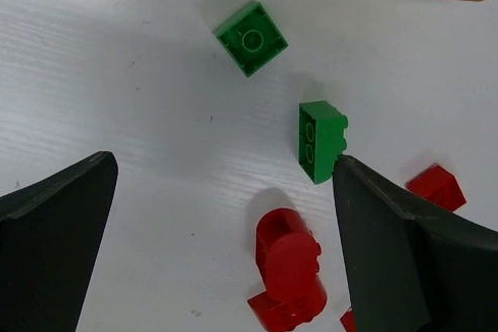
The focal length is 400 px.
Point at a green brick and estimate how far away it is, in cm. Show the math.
Position in the image: (248, 34)
Edges: (234, 15), (268, 60)
Apparent size = sqrt((268 - 234)^2 + (60 - 15)^2) = 56 px
Actual size: about 3.4 cm
Distance = focal length * actual size / apparent size = 400 * 3.4 / 56 = 24.3 cm
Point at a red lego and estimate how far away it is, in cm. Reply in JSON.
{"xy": [436, 186], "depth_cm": 30.5}
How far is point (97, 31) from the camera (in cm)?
23.4
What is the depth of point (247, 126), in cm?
27.6
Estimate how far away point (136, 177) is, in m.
0.272
